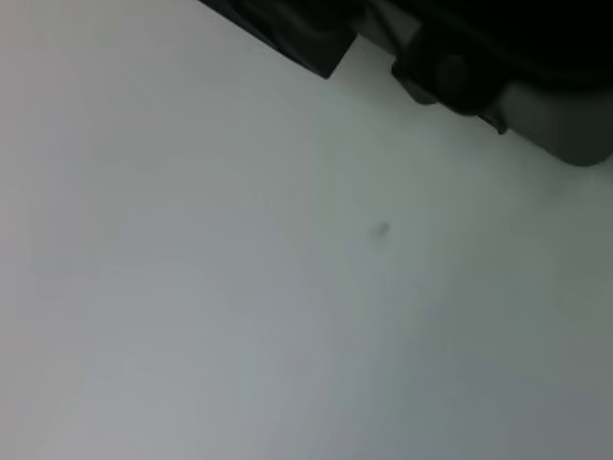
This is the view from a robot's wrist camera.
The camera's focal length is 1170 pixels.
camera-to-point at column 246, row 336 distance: 12.2 in.
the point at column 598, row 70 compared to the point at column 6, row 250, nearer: The point at column 598, row 70.
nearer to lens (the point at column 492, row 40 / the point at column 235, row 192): The point at column 492, row 40.
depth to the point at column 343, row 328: 12.0 in.
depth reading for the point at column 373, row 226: 12.0 in.
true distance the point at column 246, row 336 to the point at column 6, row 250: 2.9 in.
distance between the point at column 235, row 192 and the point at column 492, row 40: 4.8 in.
